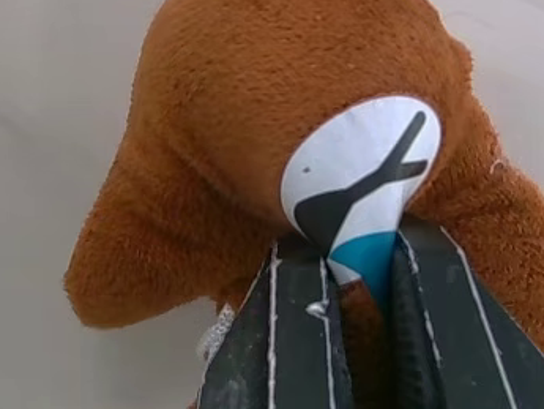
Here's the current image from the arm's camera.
| pixel [109, 327] depth from viewpoint (cm) | 11 |
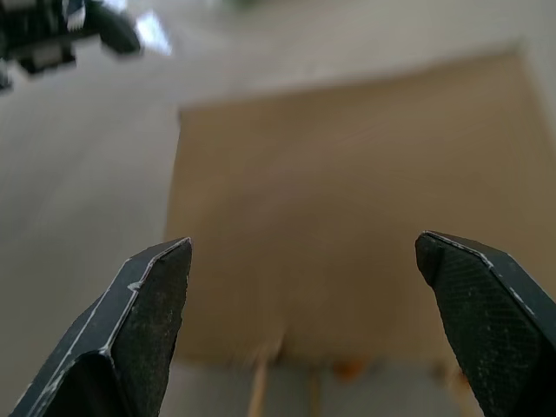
| pixel [460, 287] depth from viewpoint (cm) | 8 |
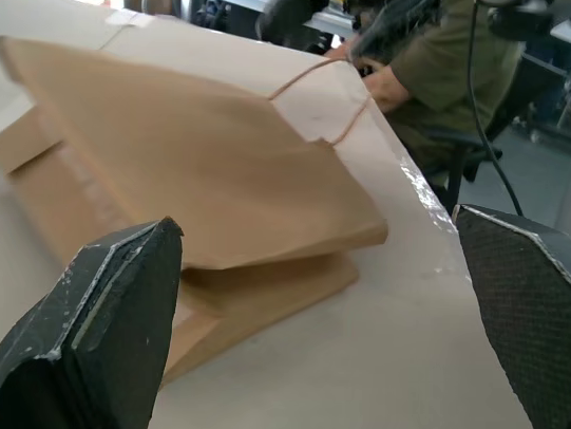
| the seated person at [432, 66] depth from viewpoint (cm) | 86 |
